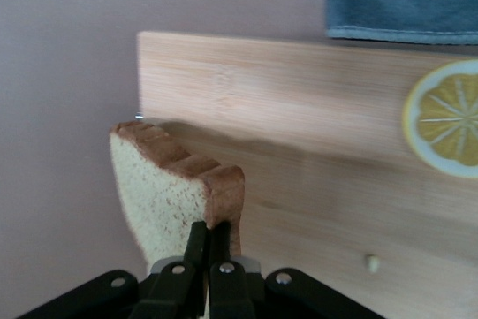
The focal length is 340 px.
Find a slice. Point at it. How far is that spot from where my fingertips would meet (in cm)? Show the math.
Where the fingertips would meet: pixel (211, 239), depth: about 16.4 cm
Slice: pixel (459, 113), depth: about 16.5 cm
Forward = object depth - fingertip depth = 16.5 - 16.4 = 0.1 cm
Right of the fingertips: about 12.0 cm
Down from the fingertips: about -6.1 cm
Distance = sqrt(forward^2 + right^2 + down^2) = sqrt(0.1^2 + 12.0^2 + (-6.1)^2) = 13.5 cm
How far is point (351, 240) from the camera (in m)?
0.21
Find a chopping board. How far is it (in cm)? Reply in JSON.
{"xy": [306, 114], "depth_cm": 20.2}
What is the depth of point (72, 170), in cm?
33.2
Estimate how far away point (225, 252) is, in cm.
13.1
